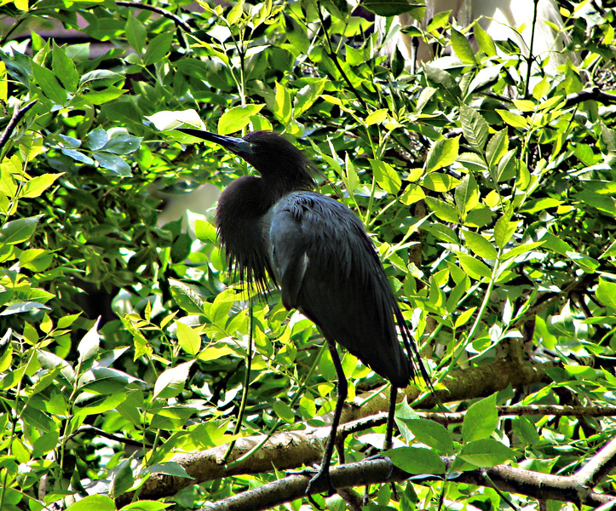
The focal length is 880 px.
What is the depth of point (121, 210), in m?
1.271
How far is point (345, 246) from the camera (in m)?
0.971
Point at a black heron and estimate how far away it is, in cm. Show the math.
Pixel: (312, 263)
Edge pixels: (238, 138), (388, 444)
Span in the image = √((388 − 238)² + (444 − 138)²) = 341 px
True span ≈ 38.0 cm
Depth = focal length × true span / span in the image = 880 × 38.0 / 341 = 98.1 cm
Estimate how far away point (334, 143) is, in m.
1.113
